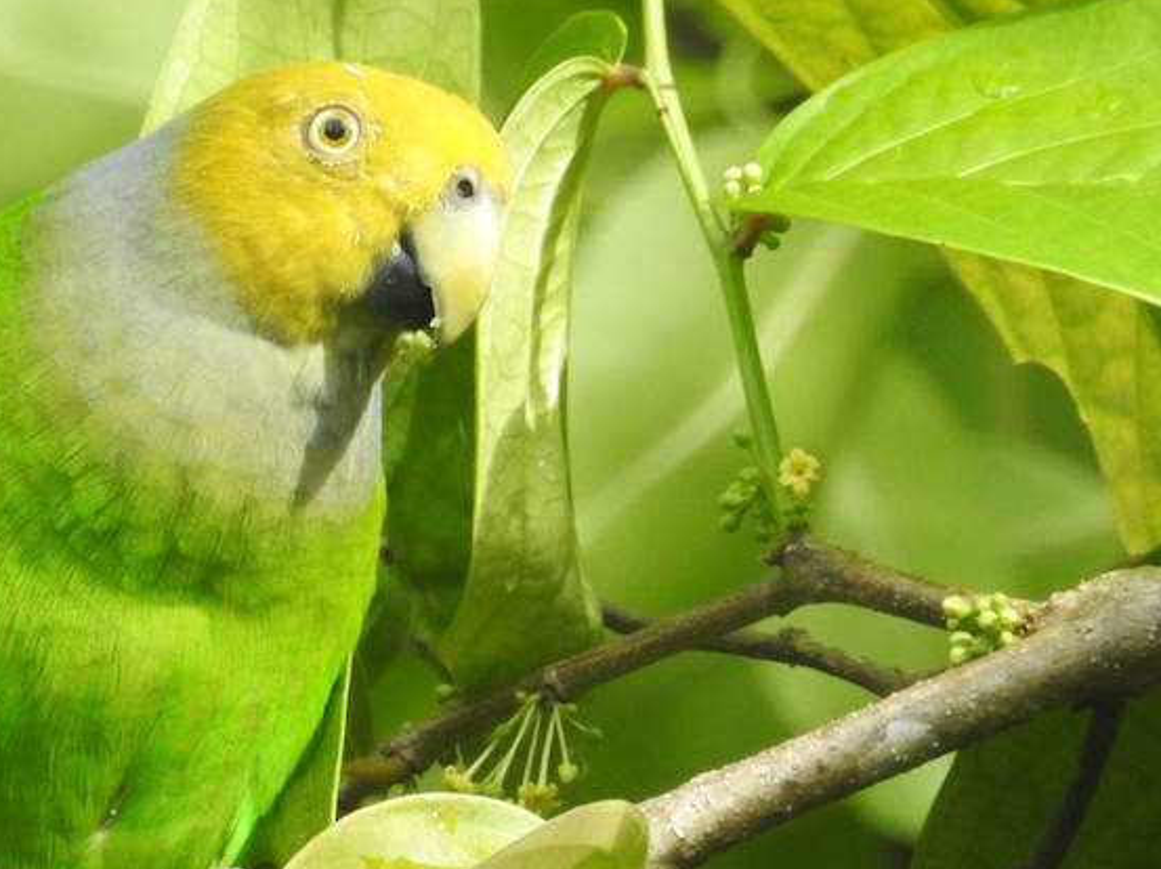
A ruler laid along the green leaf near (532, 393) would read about 0.102 m.
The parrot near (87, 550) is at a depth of 0.558 m.
